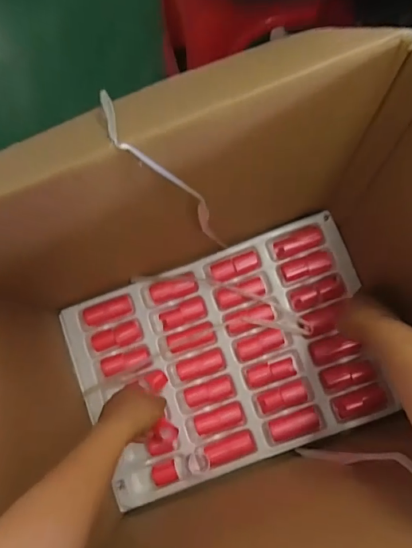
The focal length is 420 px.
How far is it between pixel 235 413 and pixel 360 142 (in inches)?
16.04

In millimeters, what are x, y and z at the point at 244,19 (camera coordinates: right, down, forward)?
(70, -464, 799)

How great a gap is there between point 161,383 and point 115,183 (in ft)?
1.101

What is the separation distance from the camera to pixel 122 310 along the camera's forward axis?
67.0 cm

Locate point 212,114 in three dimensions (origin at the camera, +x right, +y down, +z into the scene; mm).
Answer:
(6, -130, 353)

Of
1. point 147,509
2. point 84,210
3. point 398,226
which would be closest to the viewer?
point 84,210

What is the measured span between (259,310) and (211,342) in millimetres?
89

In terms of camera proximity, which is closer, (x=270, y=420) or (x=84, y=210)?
(x=84, y=210)

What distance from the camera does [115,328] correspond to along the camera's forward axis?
65.5cm

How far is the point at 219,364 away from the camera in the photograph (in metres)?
0.644

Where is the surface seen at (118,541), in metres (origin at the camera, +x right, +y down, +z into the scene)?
(-0.117, 0.360, 0.544)

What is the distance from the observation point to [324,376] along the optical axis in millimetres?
631

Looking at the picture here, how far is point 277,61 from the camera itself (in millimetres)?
411

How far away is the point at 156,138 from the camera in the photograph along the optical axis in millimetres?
349

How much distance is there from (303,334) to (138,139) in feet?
1.343

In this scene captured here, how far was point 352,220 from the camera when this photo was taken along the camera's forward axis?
0.600 meters

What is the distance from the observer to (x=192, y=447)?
617 millimetres

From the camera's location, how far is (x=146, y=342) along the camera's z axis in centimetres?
65.6

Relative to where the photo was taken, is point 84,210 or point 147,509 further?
point 147,509

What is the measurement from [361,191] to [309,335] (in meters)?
0.224

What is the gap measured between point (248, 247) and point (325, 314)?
15.8cm

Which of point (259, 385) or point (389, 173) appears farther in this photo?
point (259, 385)

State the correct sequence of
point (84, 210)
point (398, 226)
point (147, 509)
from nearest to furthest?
point (84, 210) → point (398, 226) → point (147, 509)
